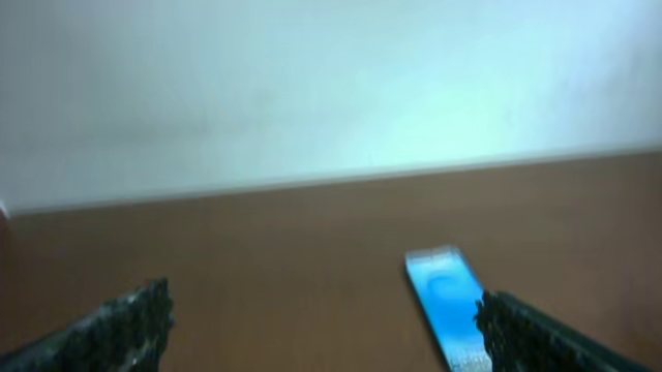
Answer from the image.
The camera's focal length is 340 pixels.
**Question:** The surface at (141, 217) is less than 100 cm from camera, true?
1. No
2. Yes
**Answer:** 2

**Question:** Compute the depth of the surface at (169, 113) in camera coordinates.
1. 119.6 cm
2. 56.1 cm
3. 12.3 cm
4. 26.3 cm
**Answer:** 2

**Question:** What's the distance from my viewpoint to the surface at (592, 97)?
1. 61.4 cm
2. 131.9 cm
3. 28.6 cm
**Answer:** 1

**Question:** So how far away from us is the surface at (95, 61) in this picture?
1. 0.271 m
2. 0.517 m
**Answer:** 2

